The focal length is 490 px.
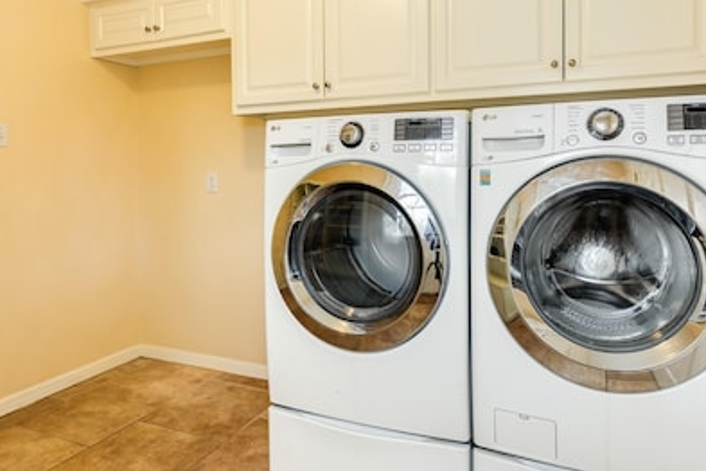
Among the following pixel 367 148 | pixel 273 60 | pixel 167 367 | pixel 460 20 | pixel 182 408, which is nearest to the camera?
pixel 367 148

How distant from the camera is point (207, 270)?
287 cm

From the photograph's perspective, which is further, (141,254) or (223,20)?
(141,254)

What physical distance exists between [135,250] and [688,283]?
2807 mm

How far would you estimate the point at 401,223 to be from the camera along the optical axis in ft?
4.78

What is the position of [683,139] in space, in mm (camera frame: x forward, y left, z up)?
(1125, -777, 231)

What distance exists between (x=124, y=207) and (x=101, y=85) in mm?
720

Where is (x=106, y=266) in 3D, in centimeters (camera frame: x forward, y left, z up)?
(284, 141, -16)

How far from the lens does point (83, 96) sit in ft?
8.45

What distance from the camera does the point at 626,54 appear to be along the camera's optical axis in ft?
5.08

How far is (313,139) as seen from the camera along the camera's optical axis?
4.94ft

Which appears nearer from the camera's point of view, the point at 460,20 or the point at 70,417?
the point at 460,20

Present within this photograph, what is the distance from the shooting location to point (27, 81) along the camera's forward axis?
2.31m

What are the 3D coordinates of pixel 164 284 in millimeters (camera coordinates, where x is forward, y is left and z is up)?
(2995, 1136, -277)

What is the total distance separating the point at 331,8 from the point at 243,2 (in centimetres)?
45

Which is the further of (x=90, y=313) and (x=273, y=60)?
(x=90, y=313)

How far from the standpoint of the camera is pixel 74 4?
2.45 metres

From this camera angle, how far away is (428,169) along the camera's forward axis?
4.50ft

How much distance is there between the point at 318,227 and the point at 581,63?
1048 mm

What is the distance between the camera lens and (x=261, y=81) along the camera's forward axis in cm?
210

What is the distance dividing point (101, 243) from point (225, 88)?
1124 millimetres

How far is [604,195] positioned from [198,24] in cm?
192

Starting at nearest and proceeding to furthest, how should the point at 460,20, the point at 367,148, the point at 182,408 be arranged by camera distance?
the point at 367,148 → the point at 460,20 → the point at 182,408
